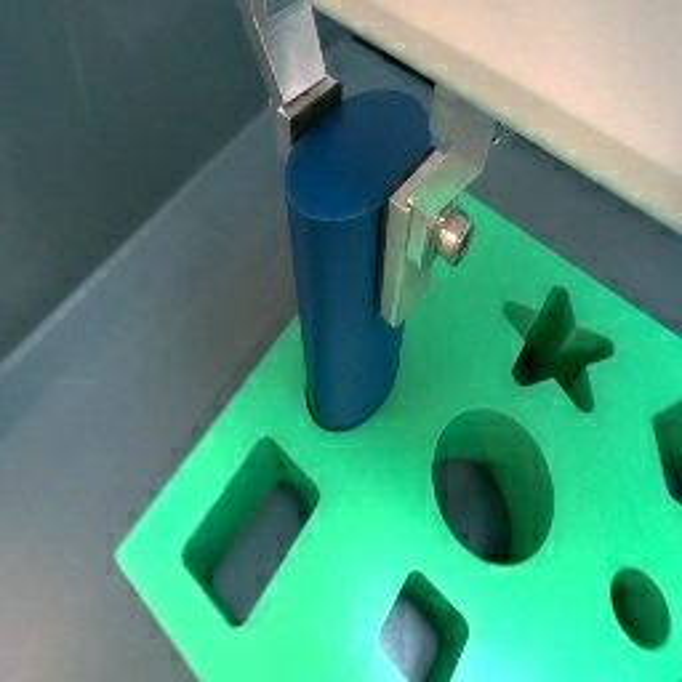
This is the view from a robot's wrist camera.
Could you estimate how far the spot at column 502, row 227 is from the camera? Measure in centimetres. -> 24.1 cm
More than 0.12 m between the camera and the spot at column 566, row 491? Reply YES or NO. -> YES
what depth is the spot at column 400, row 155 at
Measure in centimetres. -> 11.8 cm
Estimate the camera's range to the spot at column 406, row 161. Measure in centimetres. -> 11.6 cm
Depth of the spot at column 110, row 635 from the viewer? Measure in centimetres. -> 19.8 cm
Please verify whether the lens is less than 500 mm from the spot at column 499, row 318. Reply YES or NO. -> YES
